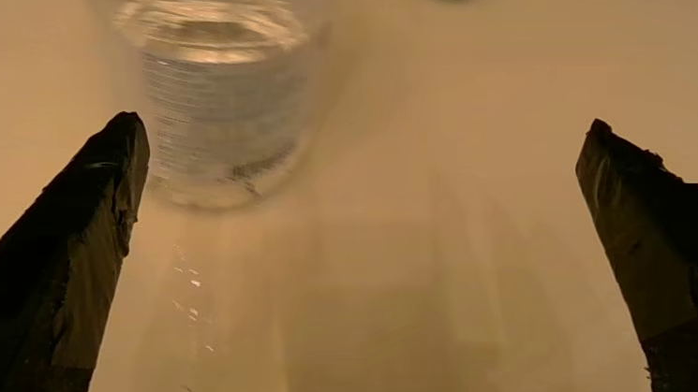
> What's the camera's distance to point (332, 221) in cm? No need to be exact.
Approximately 20 cm
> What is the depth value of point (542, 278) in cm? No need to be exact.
Approximately 21 cm
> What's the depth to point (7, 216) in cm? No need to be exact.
Approximately 18 cm
